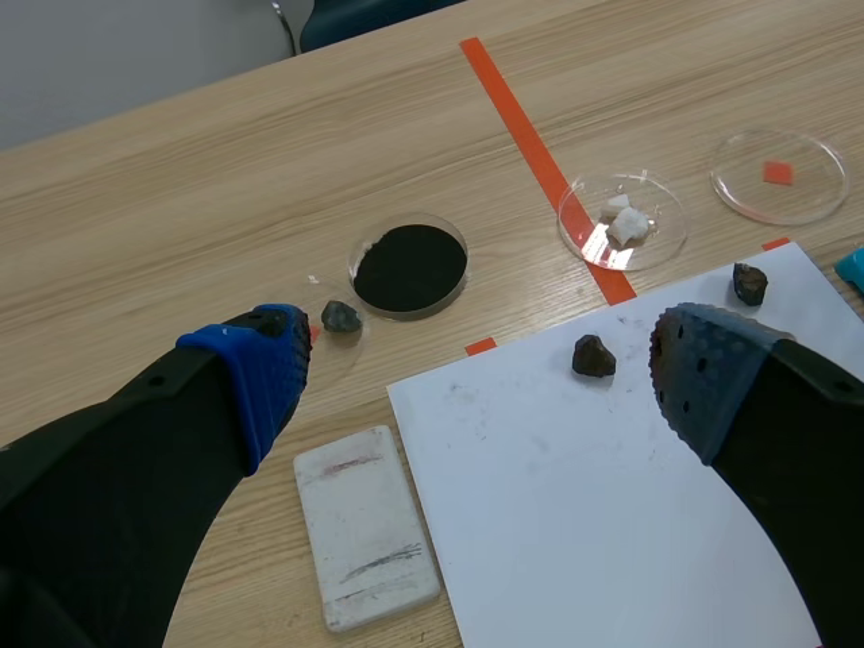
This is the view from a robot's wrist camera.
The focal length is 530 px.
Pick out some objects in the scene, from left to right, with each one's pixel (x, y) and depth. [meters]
blue plastic object: [269, 373]; 0.106 m
petri dish: [332, 357]; 0.366 m
dark gray rock: [338, 316]; 0.357 m
black powder: [411, 267]; 0.389 m
petri dish: [425, 272]; 0.384 m
white paper sheet: [562, 508]; 0.299 m
petri dish: [582, 228]; 0.390 m
dark gray rock: [590, 358]; 0.321 m
white crystal: [614, 205]; 0.382 m
white crystal: [629, 224]; 0.370 m
dark gray rock: [749, 284]; 0.330 m
petri dish: [764, 176]; 0.393 m

